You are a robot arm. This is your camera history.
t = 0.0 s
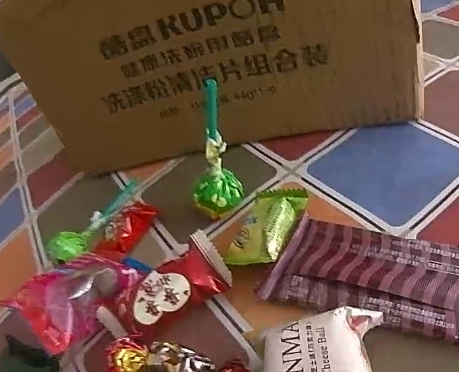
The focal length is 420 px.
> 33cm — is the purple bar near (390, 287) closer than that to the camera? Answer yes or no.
yes
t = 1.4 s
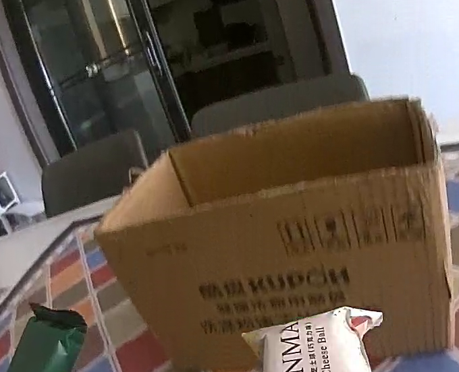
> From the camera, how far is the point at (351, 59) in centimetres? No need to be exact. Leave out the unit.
137
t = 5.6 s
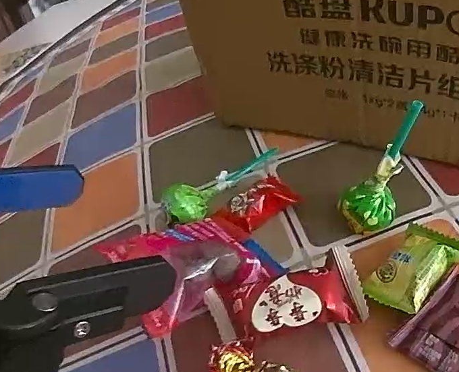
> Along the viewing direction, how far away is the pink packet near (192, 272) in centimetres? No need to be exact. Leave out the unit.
16
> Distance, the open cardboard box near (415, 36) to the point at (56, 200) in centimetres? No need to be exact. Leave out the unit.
17
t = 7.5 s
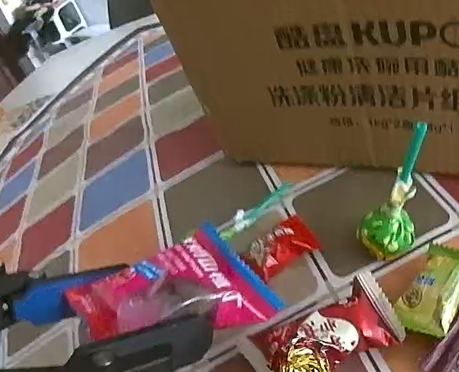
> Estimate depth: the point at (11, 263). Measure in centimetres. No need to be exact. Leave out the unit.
34
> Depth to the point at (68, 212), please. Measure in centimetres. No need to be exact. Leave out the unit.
35
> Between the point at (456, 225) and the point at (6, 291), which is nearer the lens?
point at (6, 291)
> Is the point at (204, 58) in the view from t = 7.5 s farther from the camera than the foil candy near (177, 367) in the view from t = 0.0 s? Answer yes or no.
yes
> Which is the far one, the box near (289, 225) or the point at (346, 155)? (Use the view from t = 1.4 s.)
point at (346, 155)
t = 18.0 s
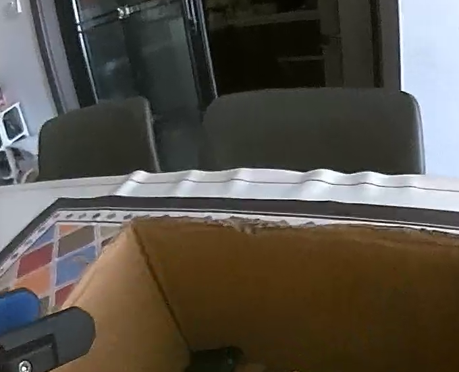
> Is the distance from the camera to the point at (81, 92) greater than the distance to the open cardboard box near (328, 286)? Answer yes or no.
yes
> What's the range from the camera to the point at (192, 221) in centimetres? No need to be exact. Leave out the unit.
26
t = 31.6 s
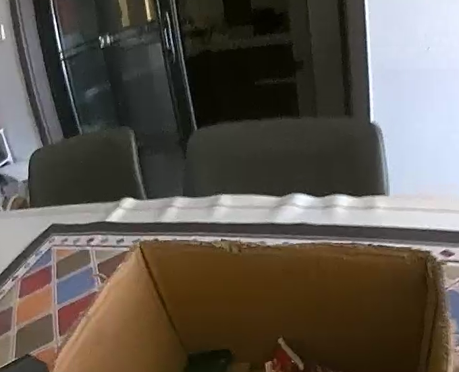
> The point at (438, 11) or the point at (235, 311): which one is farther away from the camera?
point at (438, 11)
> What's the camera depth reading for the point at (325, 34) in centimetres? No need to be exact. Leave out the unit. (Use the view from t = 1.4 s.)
135
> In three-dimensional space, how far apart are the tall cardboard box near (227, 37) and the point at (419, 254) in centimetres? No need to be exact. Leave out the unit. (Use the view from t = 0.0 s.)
14
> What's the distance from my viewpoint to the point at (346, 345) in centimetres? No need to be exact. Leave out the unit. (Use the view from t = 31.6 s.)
31
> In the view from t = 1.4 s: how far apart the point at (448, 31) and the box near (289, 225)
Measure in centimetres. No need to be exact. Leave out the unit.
132
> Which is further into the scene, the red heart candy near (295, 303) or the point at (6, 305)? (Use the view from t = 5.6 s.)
red heart candy near (295, 303)
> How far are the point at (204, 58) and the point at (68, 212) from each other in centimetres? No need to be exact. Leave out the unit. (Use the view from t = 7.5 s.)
20
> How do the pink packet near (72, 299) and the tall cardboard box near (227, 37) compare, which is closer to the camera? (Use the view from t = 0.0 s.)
pink packet
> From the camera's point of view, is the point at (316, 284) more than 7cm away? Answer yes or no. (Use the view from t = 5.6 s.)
yes
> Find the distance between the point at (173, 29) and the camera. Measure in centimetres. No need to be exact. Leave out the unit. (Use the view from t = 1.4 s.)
369
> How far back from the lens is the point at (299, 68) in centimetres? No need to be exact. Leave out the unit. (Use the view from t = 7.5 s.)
20
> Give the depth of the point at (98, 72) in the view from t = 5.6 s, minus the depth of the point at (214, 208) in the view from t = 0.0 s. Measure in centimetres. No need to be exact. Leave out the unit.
25
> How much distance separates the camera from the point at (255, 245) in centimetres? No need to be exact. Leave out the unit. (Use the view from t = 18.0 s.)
24
